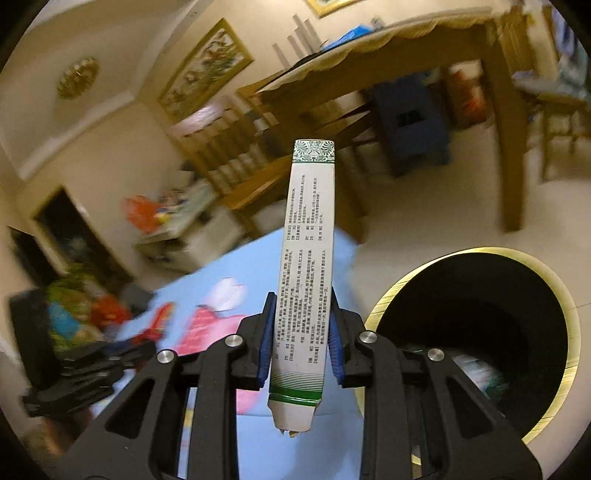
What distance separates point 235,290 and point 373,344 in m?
0.319

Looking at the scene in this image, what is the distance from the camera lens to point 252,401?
187 millimetres

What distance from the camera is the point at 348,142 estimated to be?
41.04 inches

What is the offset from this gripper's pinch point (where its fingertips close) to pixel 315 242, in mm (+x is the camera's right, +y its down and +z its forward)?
(7, -34, -18)

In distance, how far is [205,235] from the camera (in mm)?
1485

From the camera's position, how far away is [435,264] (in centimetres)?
24.0

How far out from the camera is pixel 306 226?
0.379 ft

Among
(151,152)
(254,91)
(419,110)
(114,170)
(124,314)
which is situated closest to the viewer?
(419,110)

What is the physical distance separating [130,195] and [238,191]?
9.645ft

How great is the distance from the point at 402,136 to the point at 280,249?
114.1 centimetres

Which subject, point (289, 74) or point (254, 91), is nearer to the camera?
point (289, 74)

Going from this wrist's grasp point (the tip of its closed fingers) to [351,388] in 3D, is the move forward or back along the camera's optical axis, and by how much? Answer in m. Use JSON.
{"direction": "forward", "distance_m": 0.035}

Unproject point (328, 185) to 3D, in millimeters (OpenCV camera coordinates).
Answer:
(17, -29, 124)

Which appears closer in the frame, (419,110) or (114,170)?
(419,110)

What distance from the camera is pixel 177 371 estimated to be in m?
0.062

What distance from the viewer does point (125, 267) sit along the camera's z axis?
2691 mm

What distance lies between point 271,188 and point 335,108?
1.313 m

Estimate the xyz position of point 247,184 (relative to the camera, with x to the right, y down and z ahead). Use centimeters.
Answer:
(-25.4, -26.6, 110.2)

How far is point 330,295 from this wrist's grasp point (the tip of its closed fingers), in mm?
33

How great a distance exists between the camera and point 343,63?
507 mm

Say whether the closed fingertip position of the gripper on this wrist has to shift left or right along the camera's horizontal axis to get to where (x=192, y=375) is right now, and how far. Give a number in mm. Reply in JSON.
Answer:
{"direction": "left", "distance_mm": 39}

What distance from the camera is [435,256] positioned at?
0.757 m

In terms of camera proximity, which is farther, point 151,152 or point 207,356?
point 151,152

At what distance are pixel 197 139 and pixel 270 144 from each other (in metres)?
0.432

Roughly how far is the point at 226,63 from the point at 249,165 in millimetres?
1887

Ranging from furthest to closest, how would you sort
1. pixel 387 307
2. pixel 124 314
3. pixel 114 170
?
pixel 114 170 > pixel 124 314 > pixel 387 307

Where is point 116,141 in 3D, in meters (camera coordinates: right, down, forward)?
(-2.968, -1.572, 2.567)
